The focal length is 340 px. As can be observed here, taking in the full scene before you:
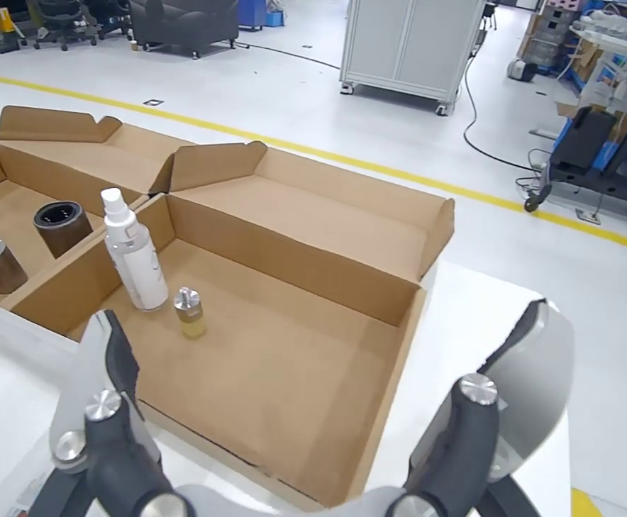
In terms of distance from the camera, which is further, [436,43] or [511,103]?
[511,103]

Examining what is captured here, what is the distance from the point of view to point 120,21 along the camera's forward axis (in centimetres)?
378.5

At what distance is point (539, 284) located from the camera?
1.31 m

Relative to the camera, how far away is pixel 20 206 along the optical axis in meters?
0.48

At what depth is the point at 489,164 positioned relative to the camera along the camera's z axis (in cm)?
208.2

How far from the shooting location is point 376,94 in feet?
9.90

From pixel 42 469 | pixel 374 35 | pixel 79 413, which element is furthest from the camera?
pixel 374 35

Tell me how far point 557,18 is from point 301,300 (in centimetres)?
449.8

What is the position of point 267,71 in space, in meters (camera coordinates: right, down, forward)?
(-0.451, -1.794, 3.335)

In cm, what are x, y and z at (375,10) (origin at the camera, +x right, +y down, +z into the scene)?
(44.4, -180.5, 252.2)

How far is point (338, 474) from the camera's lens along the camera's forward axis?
264 mm

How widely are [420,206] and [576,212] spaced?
1.72 m

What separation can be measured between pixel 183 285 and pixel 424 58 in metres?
2.72

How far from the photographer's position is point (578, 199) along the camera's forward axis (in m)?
1.83

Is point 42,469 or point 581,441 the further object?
point 581,441

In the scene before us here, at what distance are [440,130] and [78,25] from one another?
13.078 ft

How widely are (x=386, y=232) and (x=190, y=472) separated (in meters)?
0.38

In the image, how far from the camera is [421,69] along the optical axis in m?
2.53

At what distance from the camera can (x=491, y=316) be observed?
1.337 feet

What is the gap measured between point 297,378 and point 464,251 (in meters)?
1.29

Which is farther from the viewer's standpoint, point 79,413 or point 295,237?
point 295,237

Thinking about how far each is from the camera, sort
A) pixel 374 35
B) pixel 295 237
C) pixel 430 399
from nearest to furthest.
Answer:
1. pixel 430 399
2. pixel 295 237
3. pixel 374 35

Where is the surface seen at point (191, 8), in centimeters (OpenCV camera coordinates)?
(-118.8, -243.2, 333.5)
